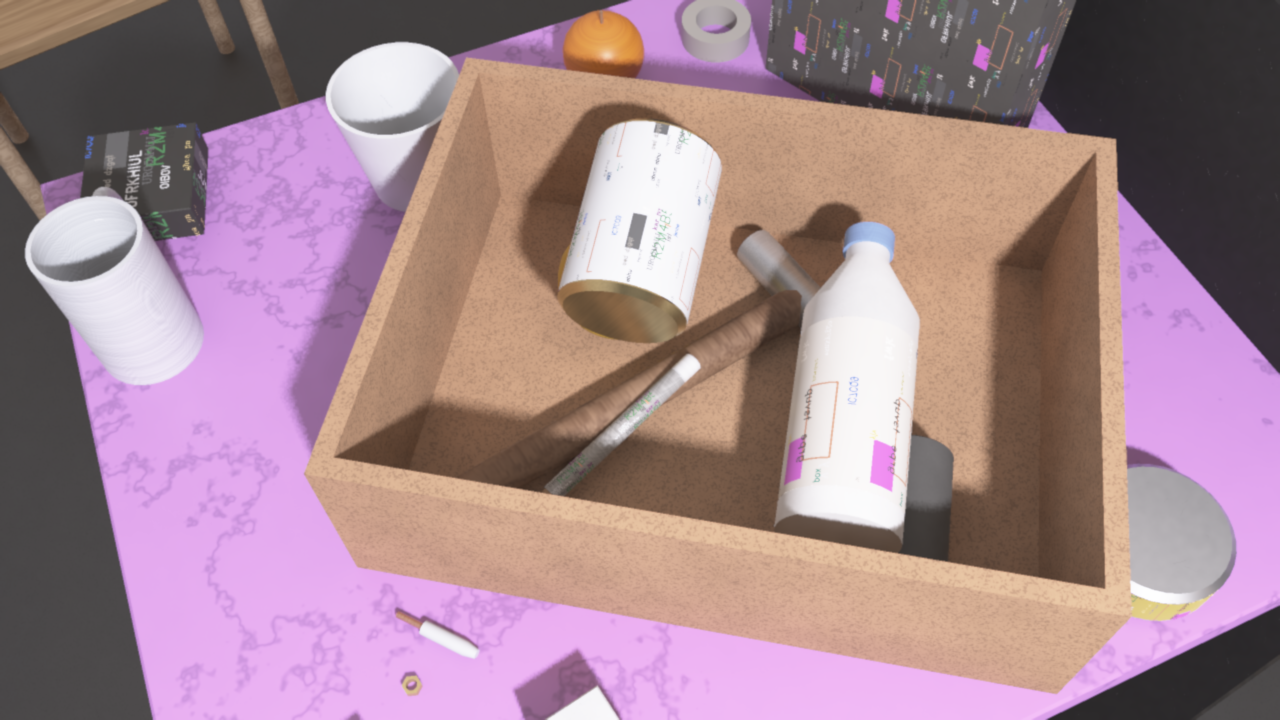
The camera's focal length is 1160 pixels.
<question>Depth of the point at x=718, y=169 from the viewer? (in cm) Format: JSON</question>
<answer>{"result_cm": 66.9}</answer>
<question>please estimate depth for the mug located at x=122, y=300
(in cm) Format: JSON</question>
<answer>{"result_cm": 68.1}</answer>
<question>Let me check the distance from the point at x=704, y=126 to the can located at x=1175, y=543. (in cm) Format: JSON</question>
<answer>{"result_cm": 36.7}</answer>
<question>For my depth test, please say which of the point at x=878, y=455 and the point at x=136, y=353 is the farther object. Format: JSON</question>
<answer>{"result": "point at x=136, y=353"}</answer>
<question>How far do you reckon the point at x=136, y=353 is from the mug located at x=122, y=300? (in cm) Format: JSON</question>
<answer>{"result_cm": 5.1}</answer>
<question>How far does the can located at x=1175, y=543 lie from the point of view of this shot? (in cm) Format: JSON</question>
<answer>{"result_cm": 64.0}</answer>
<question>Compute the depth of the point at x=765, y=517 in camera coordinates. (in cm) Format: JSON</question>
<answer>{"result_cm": 68.8}</answer>
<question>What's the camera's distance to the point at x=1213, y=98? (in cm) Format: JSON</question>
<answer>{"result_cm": 70.7}</answer>
